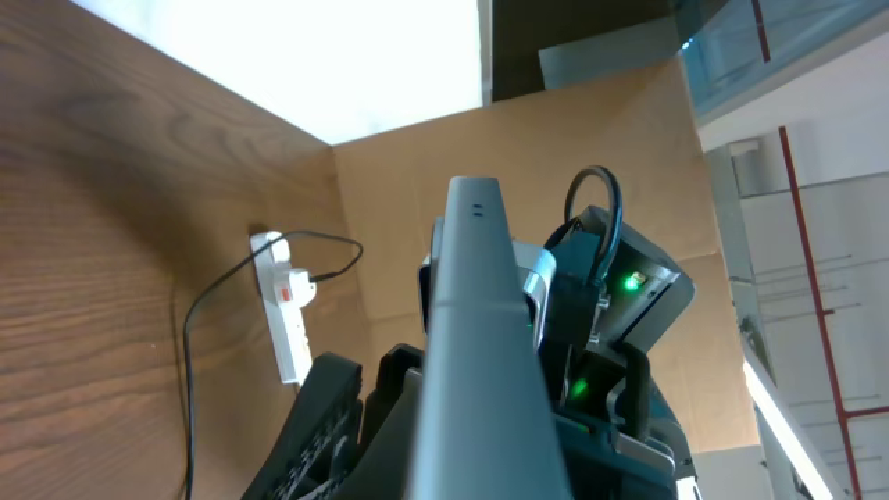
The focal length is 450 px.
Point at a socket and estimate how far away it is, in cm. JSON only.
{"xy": [289, 313], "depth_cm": 62.0}
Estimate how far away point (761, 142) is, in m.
2.952
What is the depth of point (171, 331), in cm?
42.8
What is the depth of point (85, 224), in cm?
35.7
